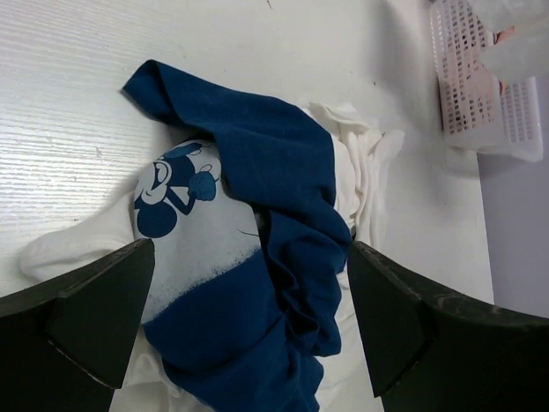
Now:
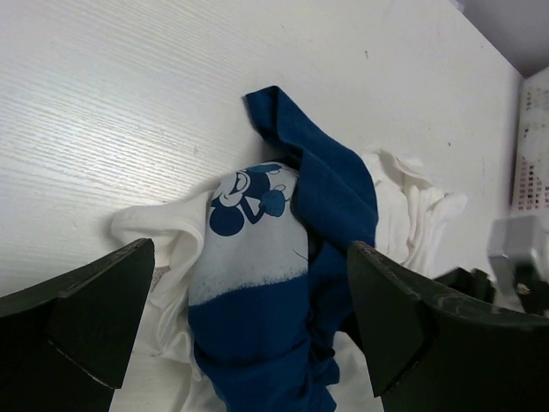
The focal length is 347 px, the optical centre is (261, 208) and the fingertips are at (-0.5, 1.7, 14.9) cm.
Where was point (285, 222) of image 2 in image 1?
[221, 204]
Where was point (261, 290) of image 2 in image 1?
[215, 283]
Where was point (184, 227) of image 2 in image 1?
[105, 245]
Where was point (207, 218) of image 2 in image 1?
[133, 224]
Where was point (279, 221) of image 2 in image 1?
[214, 205]
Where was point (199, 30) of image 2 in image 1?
[63, 8]
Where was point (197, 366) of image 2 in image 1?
[171, 382]
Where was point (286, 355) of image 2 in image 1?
[262, 340]
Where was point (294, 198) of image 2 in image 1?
[224, 175]
